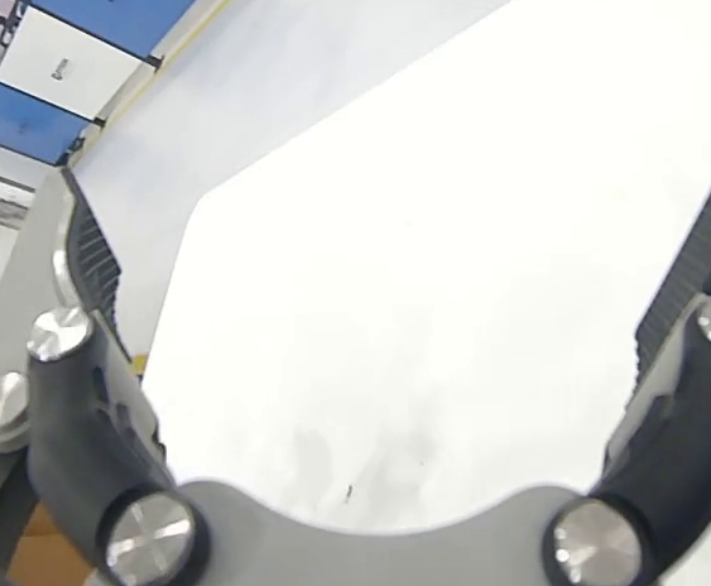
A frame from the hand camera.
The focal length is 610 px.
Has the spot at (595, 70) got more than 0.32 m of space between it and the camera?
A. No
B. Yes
B. Yes
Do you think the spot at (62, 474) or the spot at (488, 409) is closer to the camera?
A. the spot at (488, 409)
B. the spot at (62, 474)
B. the spot at (62, 474)
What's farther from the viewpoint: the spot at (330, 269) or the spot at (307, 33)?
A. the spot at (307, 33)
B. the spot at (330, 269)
A. the spot at (307, 33)
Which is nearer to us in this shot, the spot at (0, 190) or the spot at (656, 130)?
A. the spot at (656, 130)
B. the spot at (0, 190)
A. the spot at (656, 130)
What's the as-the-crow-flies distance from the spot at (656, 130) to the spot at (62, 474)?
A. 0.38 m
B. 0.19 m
A. 0.38 m
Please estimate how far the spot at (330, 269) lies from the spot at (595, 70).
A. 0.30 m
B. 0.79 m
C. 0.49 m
A. 0.30 m
